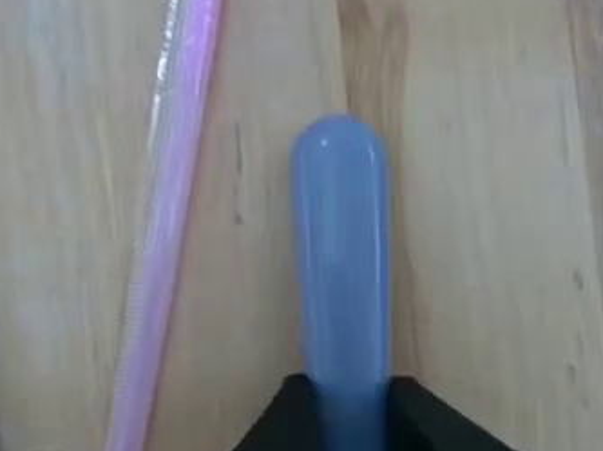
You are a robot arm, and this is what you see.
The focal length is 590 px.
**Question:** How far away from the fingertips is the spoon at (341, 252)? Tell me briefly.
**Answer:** Looks like 3.3 cm.

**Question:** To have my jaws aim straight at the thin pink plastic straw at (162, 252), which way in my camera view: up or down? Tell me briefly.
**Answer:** Up in the wrist-cam view.

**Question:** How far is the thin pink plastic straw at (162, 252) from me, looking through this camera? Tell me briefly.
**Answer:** Maybe 9.9 cm.

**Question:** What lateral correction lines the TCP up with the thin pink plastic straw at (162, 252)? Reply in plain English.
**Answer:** 3.2 cm left to line up with the thin pink plastic straw at (162, 252).

